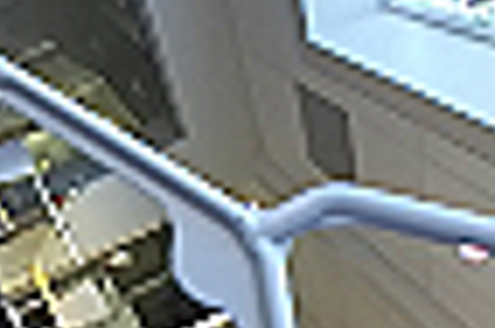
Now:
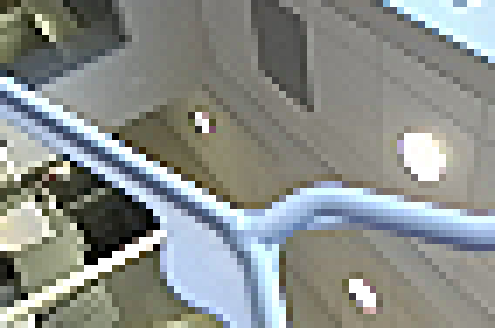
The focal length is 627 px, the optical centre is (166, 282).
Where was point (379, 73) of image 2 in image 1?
[422, 160]
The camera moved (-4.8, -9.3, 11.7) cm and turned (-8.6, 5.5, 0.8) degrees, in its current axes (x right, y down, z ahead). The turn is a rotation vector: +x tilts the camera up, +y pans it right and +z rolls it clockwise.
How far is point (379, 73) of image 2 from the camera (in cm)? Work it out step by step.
Match in image 1: (422, 160)
Lens distortion: small
Corrected for the turn = (422, 160) rotated by (8.6, -5.5, -0.8) degrees = (361, 61)
Parallax in x = 361 − 379 = -18 px
Pixels from centre = 361 − 166 = 195 px
Depth = (focal length × move right − pixels from centre × move ahead) ÷ parallax = (627 × (-4.8) − 195 × 11.7) ÷ (-18) = (-3009.6 − 2281.5) ÷ (-18) = -5291.1 ÷ (-18) = 294.0 cm
